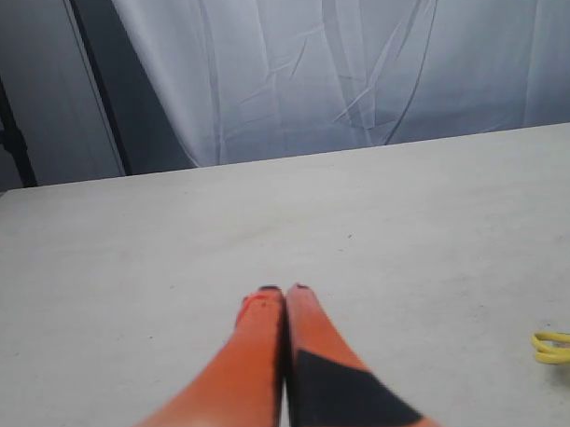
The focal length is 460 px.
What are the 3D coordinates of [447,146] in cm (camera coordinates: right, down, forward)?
(23.3, -9.6, 66.3)

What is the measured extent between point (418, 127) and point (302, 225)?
36.6 centimetres

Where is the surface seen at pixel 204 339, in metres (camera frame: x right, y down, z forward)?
(-0.067, 0.106, 0.390)

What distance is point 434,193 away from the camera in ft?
1.808

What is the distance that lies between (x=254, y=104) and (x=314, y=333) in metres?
0.694

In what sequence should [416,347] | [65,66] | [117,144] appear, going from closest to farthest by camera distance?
[416,347], [65,66], [117,144]

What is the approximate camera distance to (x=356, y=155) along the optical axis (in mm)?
676

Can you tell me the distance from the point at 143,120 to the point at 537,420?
89.1cm

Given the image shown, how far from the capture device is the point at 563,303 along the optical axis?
1.232 ft

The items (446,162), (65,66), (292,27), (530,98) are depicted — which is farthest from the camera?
(65,66)

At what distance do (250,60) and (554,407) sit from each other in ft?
1.966

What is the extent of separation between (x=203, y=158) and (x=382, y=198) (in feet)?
1.164

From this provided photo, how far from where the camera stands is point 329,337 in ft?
0.296

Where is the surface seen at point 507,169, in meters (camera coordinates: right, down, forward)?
(0.279, -0.056, 0.582)

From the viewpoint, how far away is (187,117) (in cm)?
75.6

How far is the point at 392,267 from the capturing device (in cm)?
44.1

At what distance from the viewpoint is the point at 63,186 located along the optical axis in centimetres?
70.9

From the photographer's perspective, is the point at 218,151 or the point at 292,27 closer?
the point at 292,27

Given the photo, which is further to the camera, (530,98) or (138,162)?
(138,162)

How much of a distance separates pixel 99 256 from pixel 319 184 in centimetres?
28.5

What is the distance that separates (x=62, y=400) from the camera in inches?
13.96

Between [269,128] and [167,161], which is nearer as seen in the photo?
[269,128]

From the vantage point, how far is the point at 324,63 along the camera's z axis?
2.378 feet
